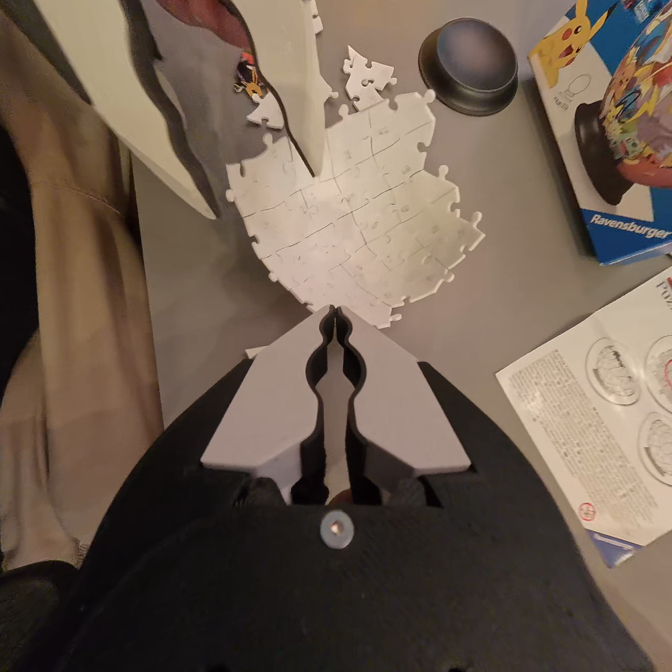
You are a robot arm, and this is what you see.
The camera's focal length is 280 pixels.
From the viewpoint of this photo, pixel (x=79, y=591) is 4.5cm away.
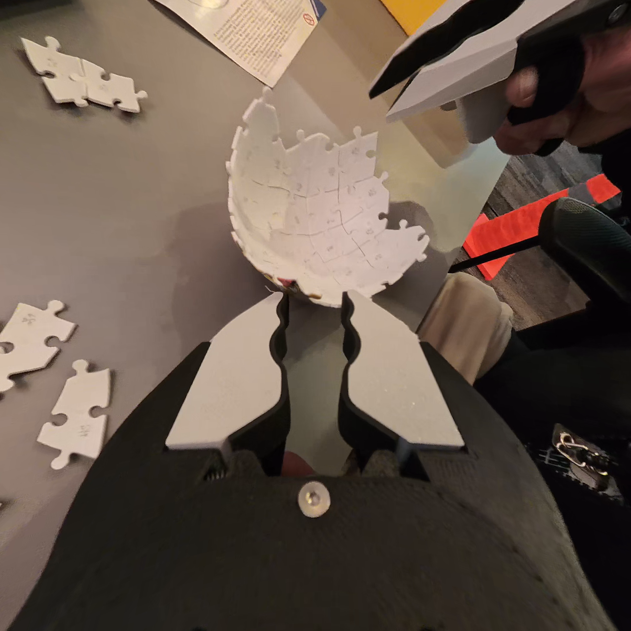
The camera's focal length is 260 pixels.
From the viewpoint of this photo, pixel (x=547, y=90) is 14.3cm away.
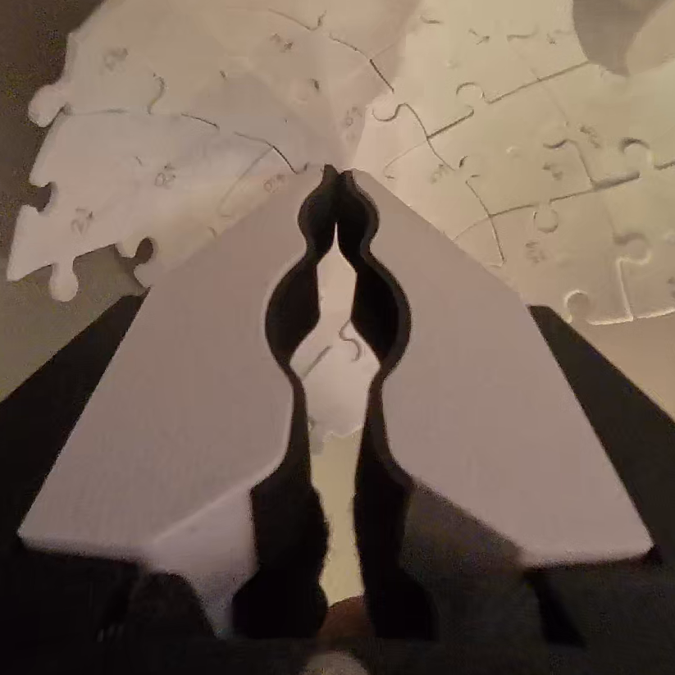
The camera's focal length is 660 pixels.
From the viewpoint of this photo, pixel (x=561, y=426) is 7.9cm away.
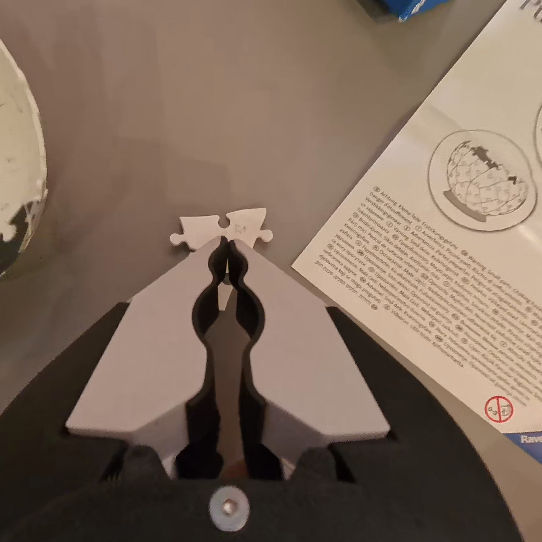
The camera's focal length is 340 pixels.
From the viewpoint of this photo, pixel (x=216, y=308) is 10.7cm away.
